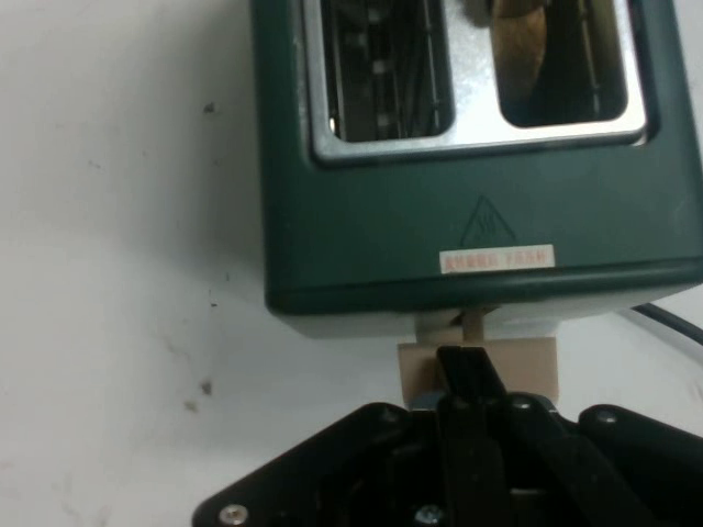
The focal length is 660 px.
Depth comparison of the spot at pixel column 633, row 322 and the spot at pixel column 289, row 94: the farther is the spot at pixel column 633, row 322.
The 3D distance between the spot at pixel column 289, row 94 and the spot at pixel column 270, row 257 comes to 5 cm.
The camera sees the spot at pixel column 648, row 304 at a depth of 34 cm.
